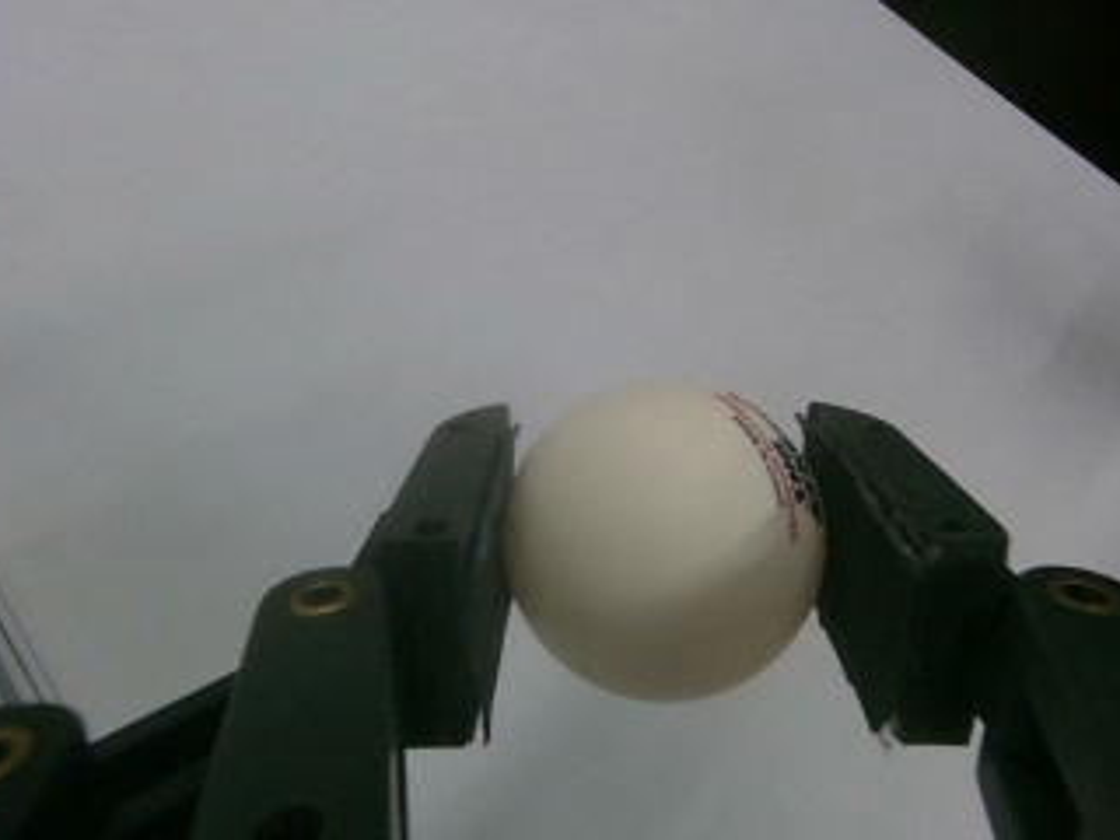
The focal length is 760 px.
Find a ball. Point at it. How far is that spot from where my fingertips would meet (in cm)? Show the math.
Where the fingertips would meet: at (649, 471), depth ~ 11.4 cm
Ball: at (663, 540), depth ~ 7.0 cm
Ahead = object depth - fingertip depth = 7.0 - 11.4 = -4.4 cm
Right of the fingertips ~ -0.2 cm
Down from the fingertips ~ 0.4 cm
Straight-line distance = sqrt(ahead**2 + right**2 + down**2) = sqrt((-4.4)**2 + (-0.2)**2 + 0.4**2) = 4.4 cm
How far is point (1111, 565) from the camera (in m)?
0.286
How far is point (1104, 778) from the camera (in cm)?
5.0
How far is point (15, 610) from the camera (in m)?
0.166
